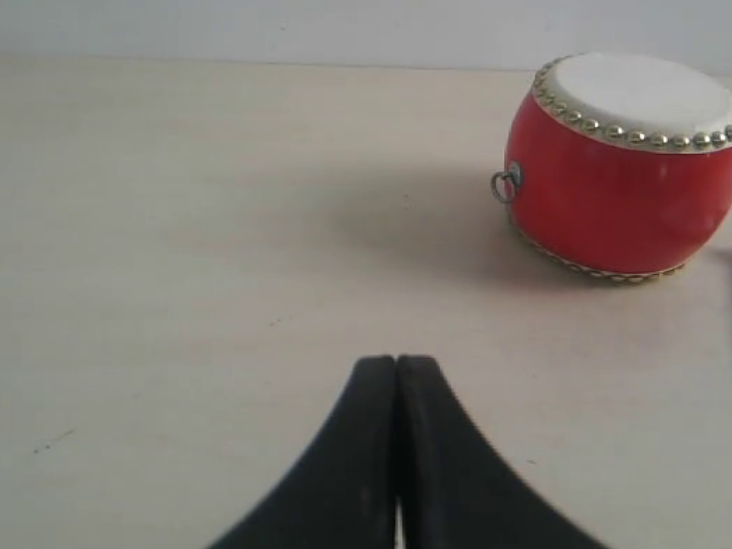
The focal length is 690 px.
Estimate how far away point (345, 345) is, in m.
0.364
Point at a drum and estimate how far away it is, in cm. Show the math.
Location: (619, 180)
Edge pixels: (513, 124), (730, 205)
Size in pixels = √((730 − 513)² + (205 − 124)²) = 232 px
Physical size ≈ 13.2 cm
Distance = focal length × physical size / size in pixels = 690 × 13.2 / 232 = 39.3 cm
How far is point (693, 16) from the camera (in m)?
0.665
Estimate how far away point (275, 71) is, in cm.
64.1
